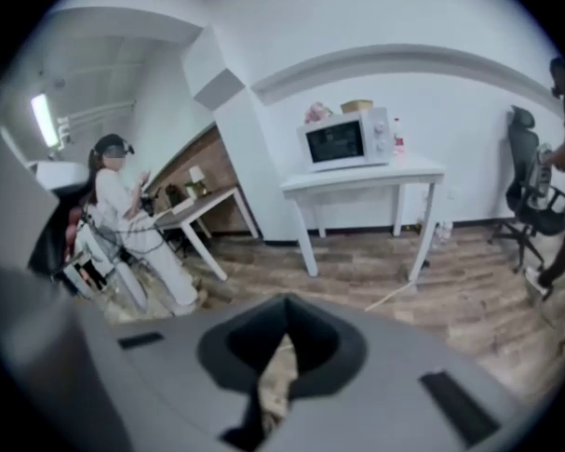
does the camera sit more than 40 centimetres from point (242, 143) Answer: yep
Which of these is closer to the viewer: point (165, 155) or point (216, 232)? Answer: point (165, 155)
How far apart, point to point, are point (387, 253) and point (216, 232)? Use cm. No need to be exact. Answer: about 251 centimetres
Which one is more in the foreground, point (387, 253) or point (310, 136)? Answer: point (310, 136)
